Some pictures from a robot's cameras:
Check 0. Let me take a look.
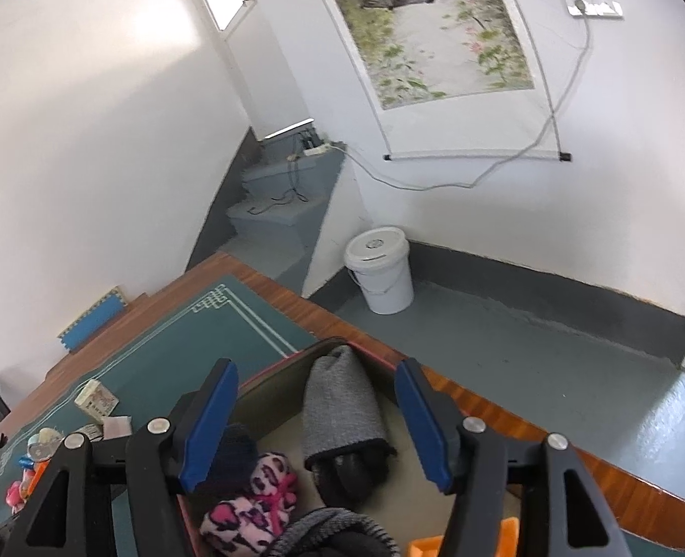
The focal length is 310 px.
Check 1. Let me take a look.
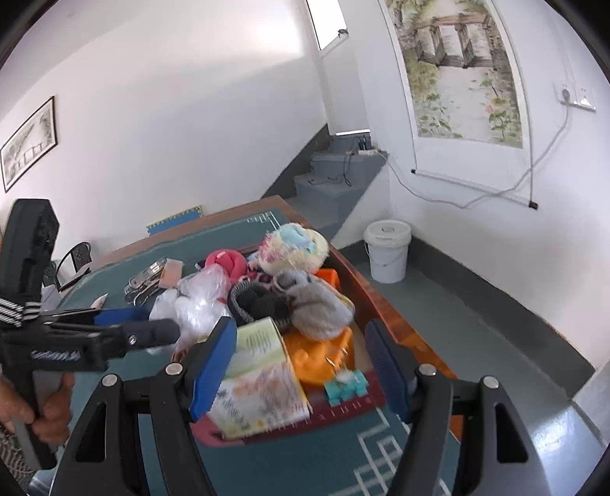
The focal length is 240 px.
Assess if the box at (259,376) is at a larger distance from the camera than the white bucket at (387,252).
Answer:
nope
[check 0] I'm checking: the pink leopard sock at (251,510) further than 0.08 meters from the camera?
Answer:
yep
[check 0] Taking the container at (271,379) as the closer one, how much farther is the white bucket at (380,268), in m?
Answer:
1.10 meters
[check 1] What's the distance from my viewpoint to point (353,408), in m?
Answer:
0.14 meters
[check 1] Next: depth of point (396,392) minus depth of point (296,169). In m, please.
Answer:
-2.16 meters
